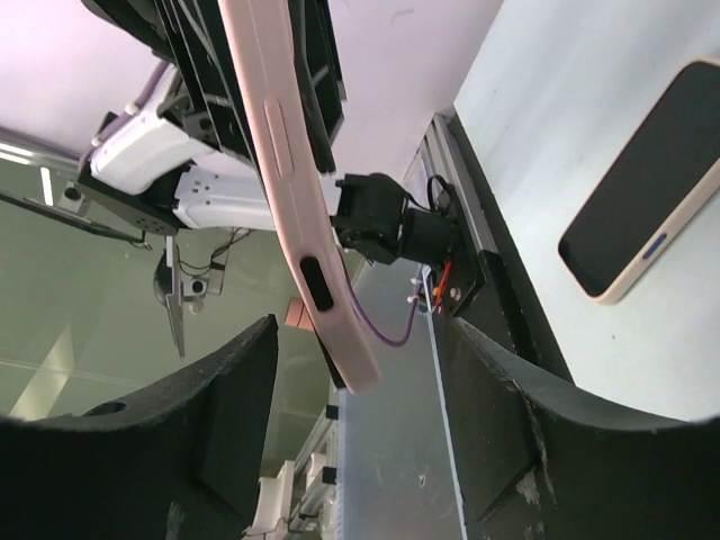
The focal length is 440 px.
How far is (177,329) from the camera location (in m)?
0.921

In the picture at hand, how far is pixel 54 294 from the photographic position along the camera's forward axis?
134.3cm

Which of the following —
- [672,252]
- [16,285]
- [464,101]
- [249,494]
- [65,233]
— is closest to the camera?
[249,494]

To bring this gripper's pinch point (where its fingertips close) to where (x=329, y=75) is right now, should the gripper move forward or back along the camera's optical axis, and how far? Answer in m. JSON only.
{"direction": "forward", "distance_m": 0.053}

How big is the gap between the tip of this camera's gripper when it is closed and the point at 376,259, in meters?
0.366

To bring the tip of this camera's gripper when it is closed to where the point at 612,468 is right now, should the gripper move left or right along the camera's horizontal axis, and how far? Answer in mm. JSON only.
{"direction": "right", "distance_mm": 30}

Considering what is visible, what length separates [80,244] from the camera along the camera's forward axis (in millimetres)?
1241

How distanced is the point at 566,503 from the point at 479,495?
4.2 centimetres

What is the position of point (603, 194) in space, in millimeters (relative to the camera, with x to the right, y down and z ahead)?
(167, -55, 305)

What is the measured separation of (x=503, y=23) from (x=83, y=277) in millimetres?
1313

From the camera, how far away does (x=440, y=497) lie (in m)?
0.421

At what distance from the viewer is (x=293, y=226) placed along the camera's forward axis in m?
0.109

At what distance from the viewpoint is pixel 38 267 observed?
50.28 inches

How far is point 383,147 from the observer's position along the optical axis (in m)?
0.789

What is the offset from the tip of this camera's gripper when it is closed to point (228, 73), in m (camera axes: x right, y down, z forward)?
(-0.047, -0.087, 0.005)

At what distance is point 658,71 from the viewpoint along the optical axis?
29.9 cm

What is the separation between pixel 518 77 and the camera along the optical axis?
497 millimetres

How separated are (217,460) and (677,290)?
0.261 meters

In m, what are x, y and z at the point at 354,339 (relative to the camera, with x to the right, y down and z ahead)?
(-0.003, 0.020, 0.131)

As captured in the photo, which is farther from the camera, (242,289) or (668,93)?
(242,289)

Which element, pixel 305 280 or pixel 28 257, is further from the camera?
pixel 28 257

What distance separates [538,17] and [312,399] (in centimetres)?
148.9

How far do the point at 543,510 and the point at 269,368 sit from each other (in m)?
0.082

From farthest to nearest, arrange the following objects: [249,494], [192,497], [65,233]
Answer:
1. [65,233]
2. [249,494]
3. [192,497]

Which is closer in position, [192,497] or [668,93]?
[192,497]

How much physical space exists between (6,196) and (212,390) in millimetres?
788

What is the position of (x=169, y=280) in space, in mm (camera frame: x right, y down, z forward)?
(-339, 14, 759)
